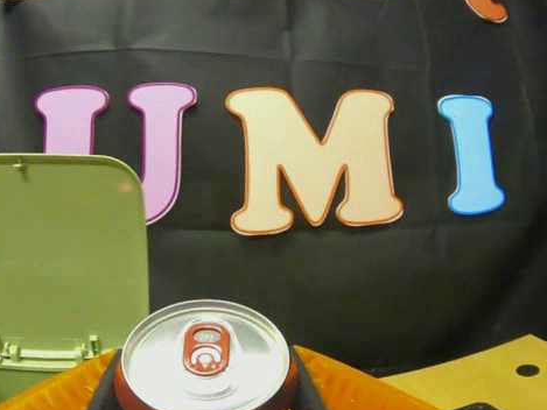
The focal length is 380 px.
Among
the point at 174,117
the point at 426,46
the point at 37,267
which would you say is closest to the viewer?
the point at 37,267

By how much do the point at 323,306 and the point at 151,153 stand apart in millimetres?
467

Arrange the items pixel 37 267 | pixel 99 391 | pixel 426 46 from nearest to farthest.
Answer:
pixel 99 391 → pixel 37 267 → pixel 426 46

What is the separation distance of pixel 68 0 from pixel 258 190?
59.5 cm

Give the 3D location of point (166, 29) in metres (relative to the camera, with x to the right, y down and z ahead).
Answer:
(-0.195, -0.379, 0.606)

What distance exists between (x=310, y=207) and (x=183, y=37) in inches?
17.17

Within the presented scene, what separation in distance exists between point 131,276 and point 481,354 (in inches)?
28.58

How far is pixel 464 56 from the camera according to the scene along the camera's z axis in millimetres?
700

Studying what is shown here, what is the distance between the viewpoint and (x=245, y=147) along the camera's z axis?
64.8cm

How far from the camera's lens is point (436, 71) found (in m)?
0.699

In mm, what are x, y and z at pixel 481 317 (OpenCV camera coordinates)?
(494, 306, 731)

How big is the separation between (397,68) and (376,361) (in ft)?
2.339

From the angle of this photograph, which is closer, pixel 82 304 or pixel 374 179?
pixel 82 304

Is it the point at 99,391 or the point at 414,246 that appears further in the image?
the point at 414,246

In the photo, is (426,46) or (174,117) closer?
(174,117)

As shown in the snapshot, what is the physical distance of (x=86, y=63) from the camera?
57.9 centimetres

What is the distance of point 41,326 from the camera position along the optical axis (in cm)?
23.8

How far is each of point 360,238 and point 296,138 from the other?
9.80 inches

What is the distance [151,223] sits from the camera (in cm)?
63.4

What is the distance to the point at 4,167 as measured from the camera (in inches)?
7.73

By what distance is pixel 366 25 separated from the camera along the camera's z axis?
0.680 m

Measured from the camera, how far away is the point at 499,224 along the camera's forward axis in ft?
2.282

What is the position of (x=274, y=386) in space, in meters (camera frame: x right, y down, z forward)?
(0.003, 0.069, 0.111)
